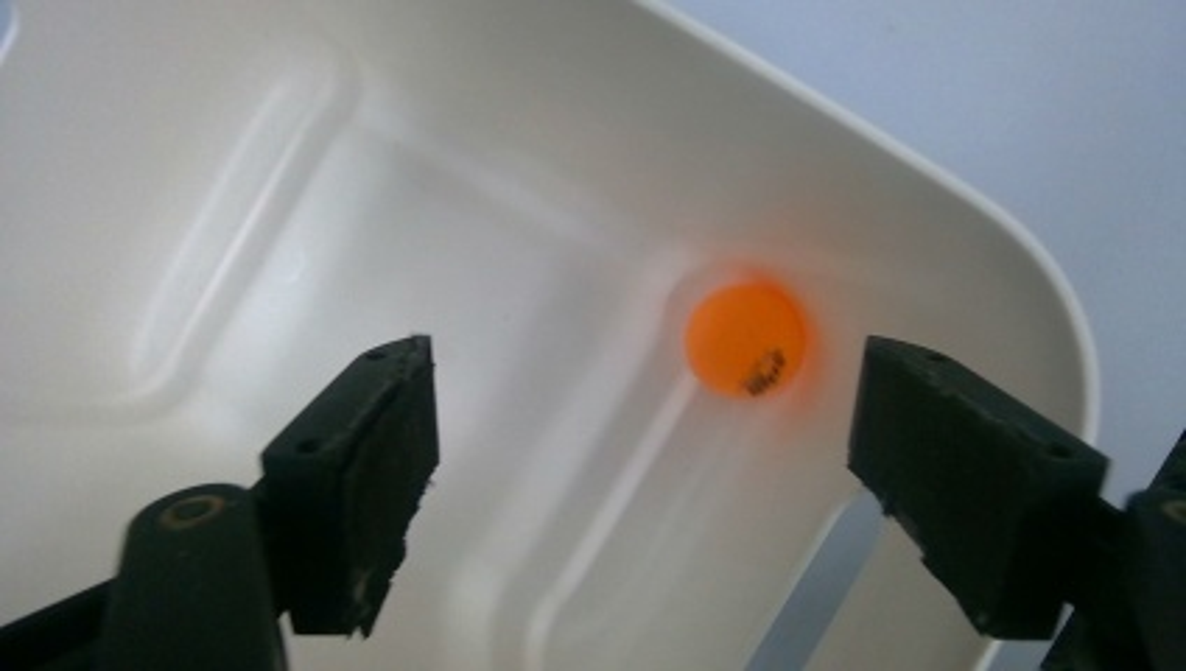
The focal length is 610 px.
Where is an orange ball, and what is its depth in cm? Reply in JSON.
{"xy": [748, 336], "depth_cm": 23.1}
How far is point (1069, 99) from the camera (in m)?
0.23
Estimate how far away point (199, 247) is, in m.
0.24
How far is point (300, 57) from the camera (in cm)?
23.5
